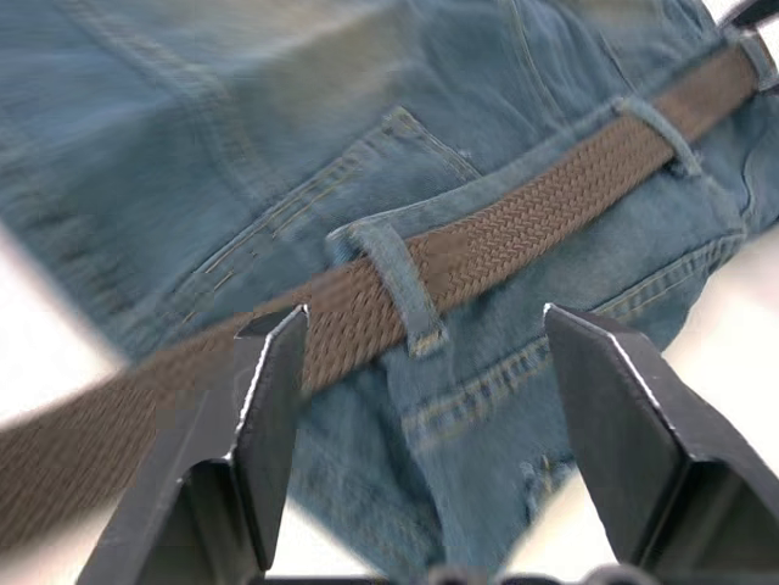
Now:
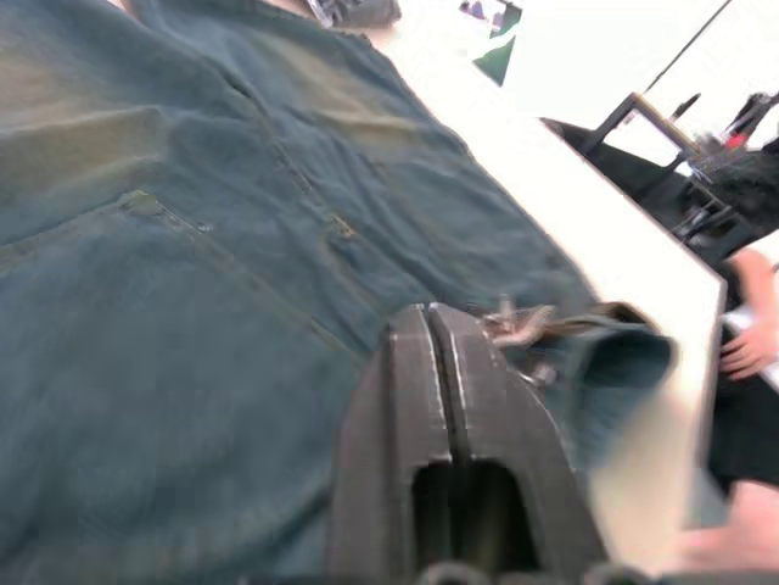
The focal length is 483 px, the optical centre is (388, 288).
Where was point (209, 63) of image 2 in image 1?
out of view
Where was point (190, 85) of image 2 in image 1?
out of view
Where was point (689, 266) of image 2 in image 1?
out of view
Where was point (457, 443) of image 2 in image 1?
on the gripper
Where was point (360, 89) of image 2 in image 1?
out of view
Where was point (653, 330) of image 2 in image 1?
out of view
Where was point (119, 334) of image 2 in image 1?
[288, 207]
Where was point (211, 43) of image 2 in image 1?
out of view
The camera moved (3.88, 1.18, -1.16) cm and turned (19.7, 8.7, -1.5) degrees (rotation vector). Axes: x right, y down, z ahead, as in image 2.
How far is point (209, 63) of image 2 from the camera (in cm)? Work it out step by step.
Same point in image 1: out of view, so can't triangulate
Depth by eye ≈ 33.5 cm
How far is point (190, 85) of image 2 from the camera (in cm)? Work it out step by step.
Same point in image 1: out of view, so can't triangulate
Depth by eye ≈ 31.0 cm
